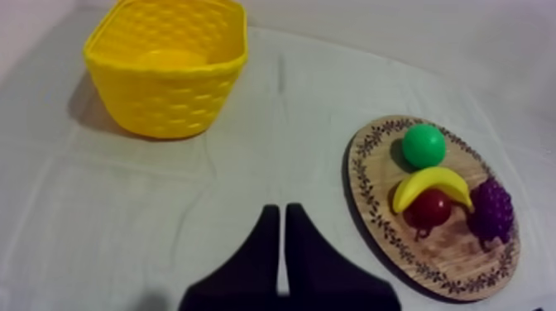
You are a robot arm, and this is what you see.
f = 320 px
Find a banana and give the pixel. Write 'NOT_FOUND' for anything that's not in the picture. (432, 174)
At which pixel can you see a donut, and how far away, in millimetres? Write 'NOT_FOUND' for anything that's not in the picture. NOT_FOUND
